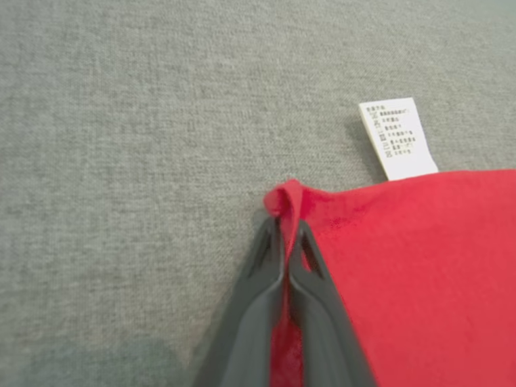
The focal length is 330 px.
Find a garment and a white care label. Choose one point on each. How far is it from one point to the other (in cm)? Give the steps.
Garment: at (506, 304), depth ~ 11.3 cm
White care label: at (398, 138), depth ~ 12.3 cm
Offset in the image plane ~ 6.9 cm
Depth offset = 12.3 - 11.3 = 1.0 cm
Distance = sqrt(offset in the image plane**2 + depth offset**2) = sqrt(6.9**2 + 1.0**2) = 7.0 cm
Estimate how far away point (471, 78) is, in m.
0.172
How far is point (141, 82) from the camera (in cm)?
10.6
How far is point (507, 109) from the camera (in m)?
0.170
